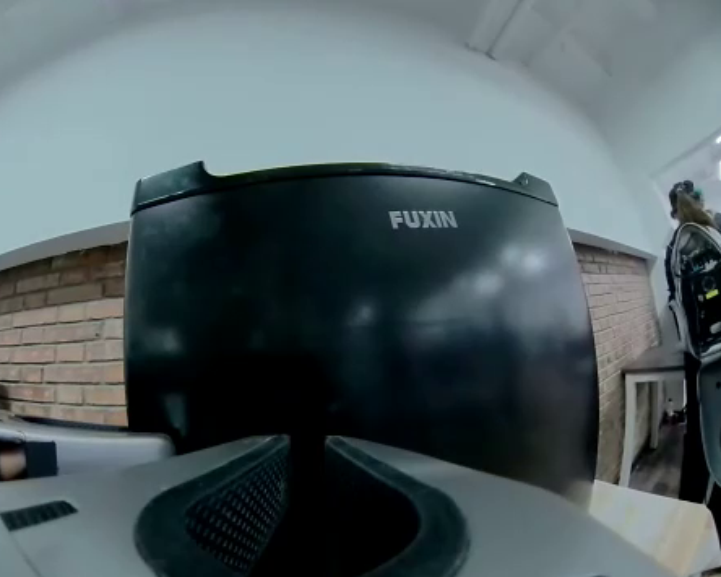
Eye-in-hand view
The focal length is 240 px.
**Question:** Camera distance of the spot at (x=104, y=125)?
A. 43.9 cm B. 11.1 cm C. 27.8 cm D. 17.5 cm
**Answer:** A

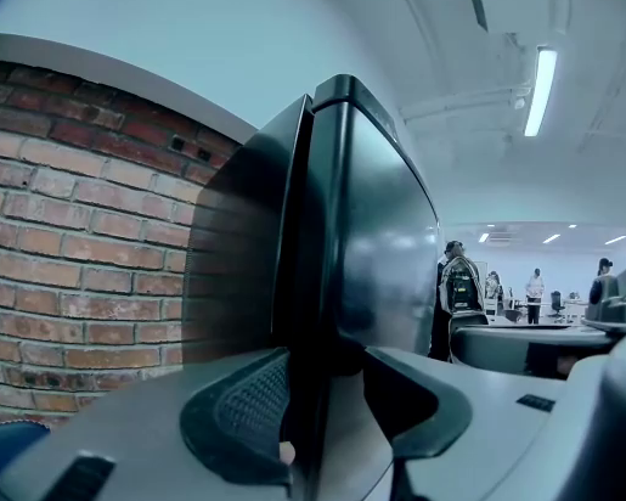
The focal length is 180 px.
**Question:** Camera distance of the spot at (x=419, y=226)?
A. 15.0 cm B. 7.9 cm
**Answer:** A

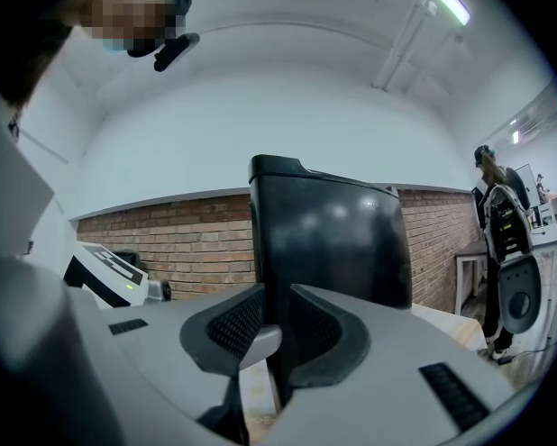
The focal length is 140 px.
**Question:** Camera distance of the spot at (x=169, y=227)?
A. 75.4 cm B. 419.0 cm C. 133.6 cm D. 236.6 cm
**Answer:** A

